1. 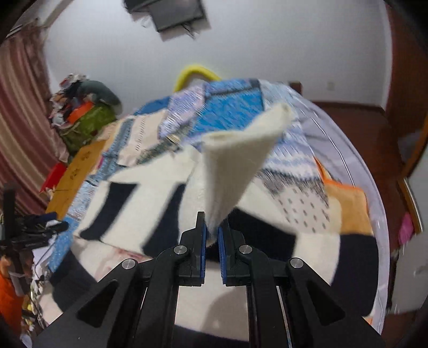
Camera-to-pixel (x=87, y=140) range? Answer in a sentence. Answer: Pixel (x=87, y=140) sits about 1289mm away.
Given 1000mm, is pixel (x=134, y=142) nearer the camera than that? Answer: yes
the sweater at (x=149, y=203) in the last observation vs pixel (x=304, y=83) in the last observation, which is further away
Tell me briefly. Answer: Probably pixel (x=304, y=83) in the last observation.
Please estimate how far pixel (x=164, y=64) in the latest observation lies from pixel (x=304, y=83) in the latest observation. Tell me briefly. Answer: 1259mm or so.
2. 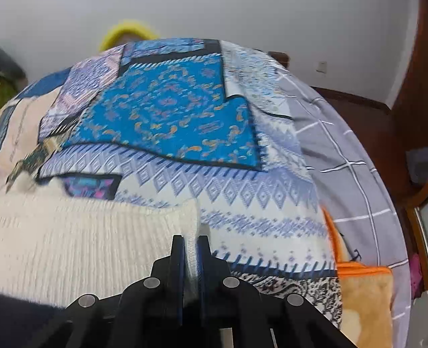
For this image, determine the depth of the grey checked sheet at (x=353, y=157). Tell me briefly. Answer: About 268mm from the camera.
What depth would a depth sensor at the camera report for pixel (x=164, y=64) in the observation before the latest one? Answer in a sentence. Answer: It's roughly 1158mm from the lens.
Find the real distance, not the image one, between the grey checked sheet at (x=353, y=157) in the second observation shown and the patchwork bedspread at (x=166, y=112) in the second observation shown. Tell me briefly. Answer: Around 290mm.
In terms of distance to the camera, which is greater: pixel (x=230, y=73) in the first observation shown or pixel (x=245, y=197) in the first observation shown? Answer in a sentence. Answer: Pixel (x=230, y=73) in the first observation shown is further away.
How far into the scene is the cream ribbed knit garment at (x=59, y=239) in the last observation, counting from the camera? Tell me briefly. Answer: Roughly 102mm.
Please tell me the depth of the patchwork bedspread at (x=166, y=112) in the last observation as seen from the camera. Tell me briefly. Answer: Roughly 283mm from the viewpoint.
